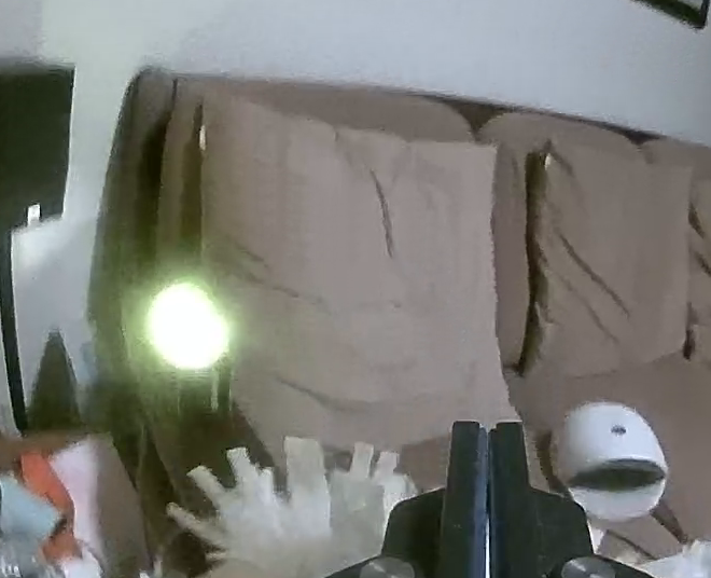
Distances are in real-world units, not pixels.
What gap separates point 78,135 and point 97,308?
0.986 ft

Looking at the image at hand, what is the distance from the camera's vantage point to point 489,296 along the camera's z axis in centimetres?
113.7

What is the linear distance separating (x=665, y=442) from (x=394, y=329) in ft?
1.764

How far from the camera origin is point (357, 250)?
0.987m

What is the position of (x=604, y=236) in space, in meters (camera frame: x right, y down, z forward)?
(0.511, -0.108, 1.298)

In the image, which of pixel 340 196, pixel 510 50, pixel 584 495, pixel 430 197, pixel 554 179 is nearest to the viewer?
pixel 584 495

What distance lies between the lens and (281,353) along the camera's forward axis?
2.947ft

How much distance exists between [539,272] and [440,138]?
33.1 cm

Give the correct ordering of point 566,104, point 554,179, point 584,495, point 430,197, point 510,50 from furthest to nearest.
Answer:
point 566,104 > point 510,50 > point 554,179 > point 430,197 > point 584,495

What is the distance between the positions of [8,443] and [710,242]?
1.560 m

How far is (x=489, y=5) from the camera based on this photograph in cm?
133.5

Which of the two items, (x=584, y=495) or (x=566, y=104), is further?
(x=566, y=104)

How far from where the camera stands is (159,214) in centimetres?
100.3

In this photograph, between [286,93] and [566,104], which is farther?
[566,104]

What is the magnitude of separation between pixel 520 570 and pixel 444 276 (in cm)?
100.8

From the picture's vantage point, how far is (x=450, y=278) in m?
1.085

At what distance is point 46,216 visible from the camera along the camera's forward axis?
0.878 m

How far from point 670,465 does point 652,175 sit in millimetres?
705

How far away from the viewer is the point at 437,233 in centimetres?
108.2

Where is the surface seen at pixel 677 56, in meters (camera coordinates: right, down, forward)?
(0.939, -0.702, 1.728)

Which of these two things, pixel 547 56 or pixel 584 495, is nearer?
pixel 584 495

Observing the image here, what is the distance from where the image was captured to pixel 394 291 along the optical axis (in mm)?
1012

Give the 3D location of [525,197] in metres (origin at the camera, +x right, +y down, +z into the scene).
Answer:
(0.330, -0.179, 1.264)
